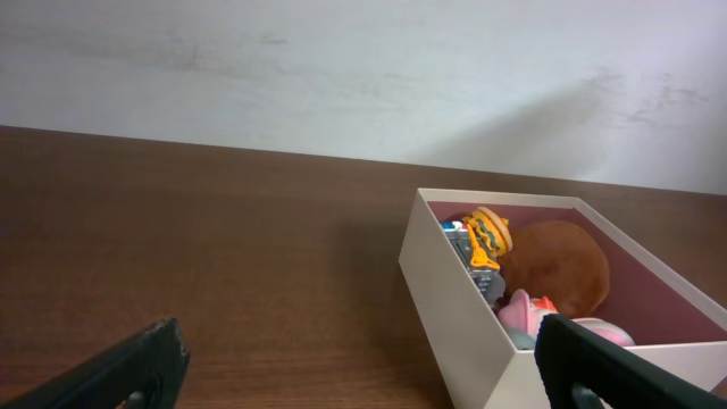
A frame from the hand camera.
1. How far am I from the brown plush animal near <553, 266>, measured at the fingertips? Round it. Say it as you would aloud.
Twenty-nine centimetres
